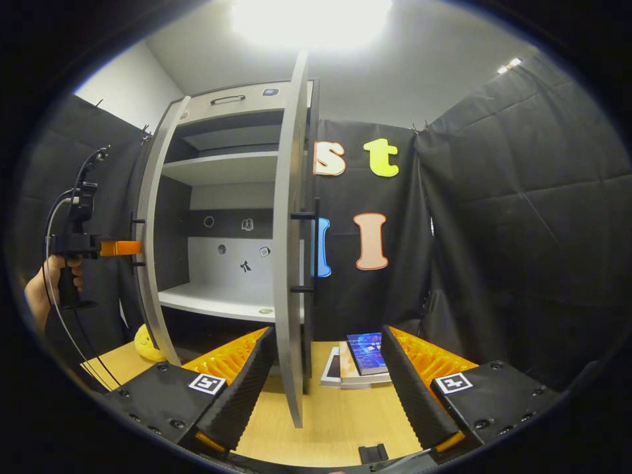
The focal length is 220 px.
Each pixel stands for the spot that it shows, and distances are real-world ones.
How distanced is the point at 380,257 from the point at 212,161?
875 millimetres

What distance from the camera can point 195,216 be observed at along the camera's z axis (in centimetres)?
73.6

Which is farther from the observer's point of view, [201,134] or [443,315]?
[443,315]

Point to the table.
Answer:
[340, 415]

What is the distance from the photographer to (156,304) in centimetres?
45.3

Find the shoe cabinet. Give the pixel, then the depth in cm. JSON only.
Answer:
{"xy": [222, 171], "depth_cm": 57.5}

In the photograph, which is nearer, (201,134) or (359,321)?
(201,134)

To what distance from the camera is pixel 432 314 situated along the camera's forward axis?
0.86 m

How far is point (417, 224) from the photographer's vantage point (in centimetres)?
100.1

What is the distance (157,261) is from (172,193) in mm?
265

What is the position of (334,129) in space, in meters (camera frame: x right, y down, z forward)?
(0.101, -0.729, 1.117)

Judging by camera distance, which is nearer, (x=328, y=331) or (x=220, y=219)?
(x=220, y=219)

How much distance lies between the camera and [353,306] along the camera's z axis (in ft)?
3.31

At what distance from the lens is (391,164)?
106.3 centimetres

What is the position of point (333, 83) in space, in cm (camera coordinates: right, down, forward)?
(10.6, -135.0, 123.0)

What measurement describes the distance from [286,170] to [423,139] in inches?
44.33

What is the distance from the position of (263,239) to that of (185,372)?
69.2 centimetres

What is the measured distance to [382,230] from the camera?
1.03 m

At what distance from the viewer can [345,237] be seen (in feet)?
3.41
